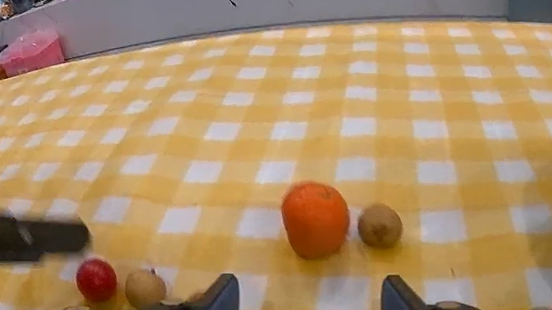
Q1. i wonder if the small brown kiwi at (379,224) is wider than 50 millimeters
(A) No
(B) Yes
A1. A

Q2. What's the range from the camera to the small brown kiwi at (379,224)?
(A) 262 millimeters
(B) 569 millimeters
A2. A

